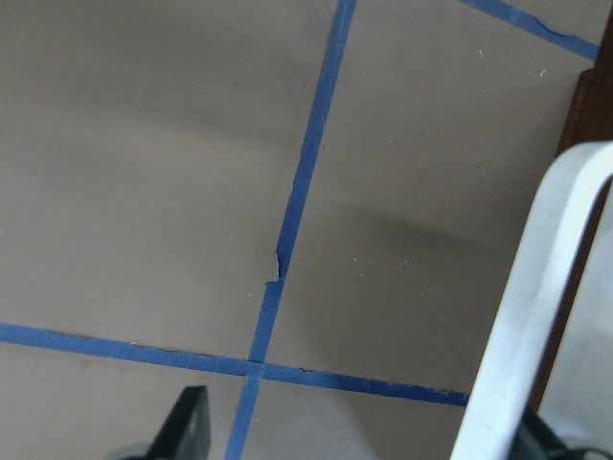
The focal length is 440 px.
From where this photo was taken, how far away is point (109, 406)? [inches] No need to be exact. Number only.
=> 10
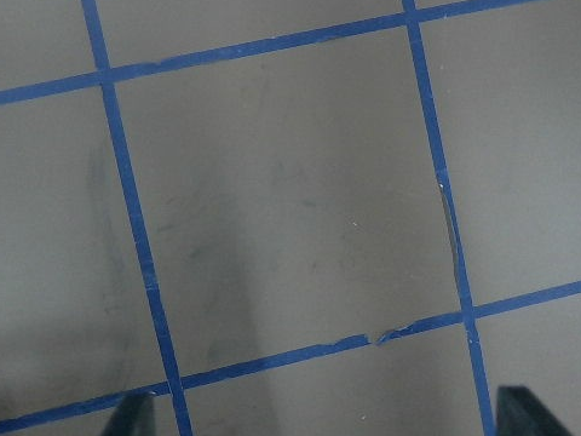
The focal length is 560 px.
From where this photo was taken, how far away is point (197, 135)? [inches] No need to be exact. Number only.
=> 17
